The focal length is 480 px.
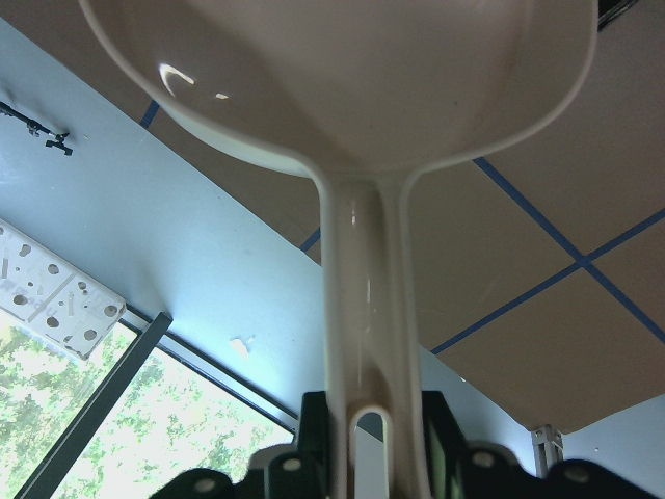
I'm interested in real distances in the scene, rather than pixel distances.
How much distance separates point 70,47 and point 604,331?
2.287ft

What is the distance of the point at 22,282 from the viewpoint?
6.091 feet

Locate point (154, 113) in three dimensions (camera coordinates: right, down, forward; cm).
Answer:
(-20.4, -15.5, 54.4)

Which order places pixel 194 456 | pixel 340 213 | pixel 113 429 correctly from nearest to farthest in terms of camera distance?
1. pixel 340 213
2. pixel 113 429
3. pixel 194 456

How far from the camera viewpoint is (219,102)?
212mm

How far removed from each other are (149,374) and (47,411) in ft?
1.370

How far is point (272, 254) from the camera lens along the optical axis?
5.388 feet

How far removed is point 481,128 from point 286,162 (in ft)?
0.345

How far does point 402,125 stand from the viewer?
0.731 feet

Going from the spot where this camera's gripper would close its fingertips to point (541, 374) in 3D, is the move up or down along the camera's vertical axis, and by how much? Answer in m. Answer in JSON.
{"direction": "down", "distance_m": 0.109}

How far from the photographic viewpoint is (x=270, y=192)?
57.5cm

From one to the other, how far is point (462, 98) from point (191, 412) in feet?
7.347

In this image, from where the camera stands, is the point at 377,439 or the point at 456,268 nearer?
the point at 377,439

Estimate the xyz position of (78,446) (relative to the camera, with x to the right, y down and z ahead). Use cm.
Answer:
(-89.5, 68.0, 167.4)

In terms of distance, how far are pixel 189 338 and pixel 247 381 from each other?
31.6 cm

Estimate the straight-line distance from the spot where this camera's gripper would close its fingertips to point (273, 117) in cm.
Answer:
13.7

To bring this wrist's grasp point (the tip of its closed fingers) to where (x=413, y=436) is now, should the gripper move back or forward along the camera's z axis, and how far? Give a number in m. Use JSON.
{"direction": "back", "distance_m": 0.025}

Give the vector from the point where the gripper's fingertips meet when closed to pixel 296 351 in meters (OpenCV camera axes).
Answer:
(-0.166, 0.343, 1.759)

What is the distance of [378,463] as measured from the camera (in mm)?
139

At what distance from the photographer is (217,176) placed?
577mm

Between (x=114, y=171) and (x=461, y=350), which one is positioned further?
(x=114, y=171)

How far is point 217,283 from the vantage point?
179.5 centimetres

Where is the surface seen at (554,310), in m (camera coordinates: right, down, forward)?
(0.267, 0.072, 0.587)

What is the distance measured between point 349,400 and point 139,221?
5.649 ft

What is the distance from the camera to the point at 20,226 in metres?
1.873

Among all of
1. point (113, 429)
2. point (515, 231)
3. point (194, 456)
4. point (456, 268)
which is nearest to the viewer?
point (515, 231)

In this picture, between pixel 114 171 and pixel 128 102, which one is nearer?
pixel 128 102
